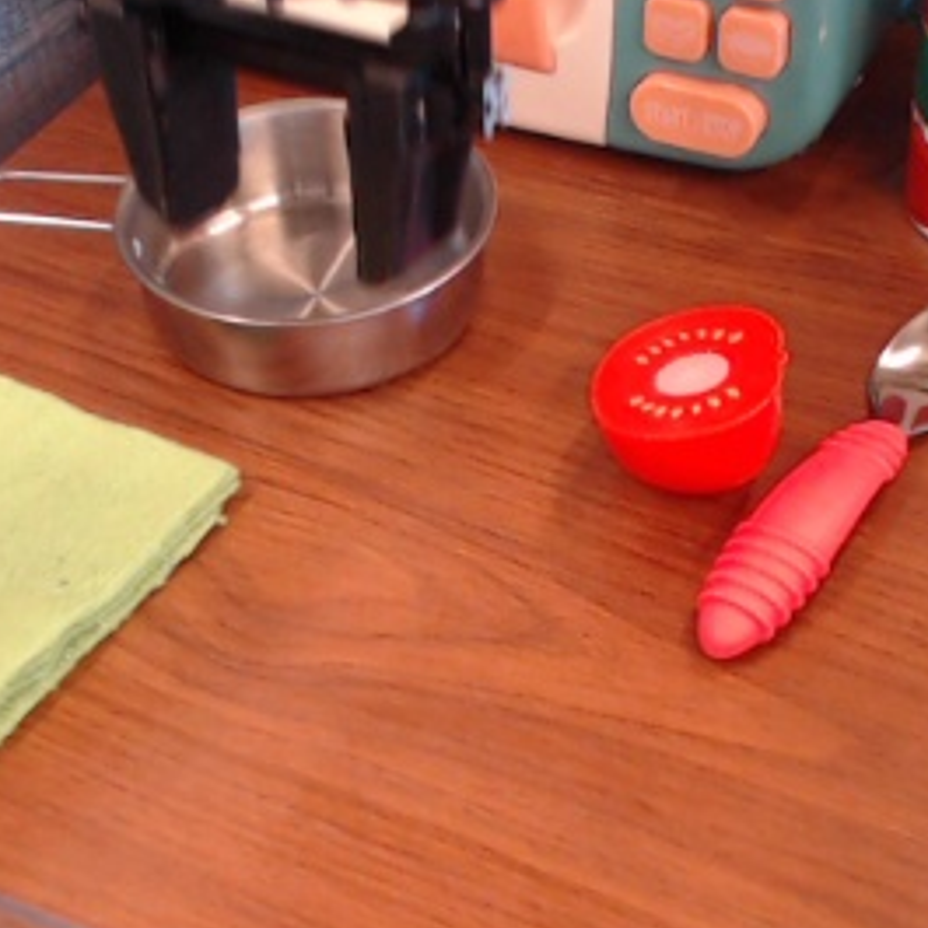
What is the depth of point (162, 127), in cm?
45.4
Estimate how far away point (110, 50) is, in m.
0.45
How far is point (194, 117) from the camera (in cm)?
46.3
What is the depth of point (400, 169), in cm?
42.5
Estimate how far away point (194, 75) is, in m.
0.46
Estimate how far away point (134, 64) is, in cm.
44.4
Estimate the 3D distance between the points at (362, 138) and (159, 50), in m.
0.05
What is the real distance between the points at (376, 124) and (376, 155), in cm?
0.7
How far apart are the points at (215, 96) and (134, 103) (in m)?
0.02
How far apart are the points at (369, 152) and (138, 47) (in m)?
0.06
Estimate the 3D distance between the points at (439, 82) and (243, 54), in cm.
4.8
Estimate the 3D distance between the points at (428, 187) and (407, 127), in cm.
3.2
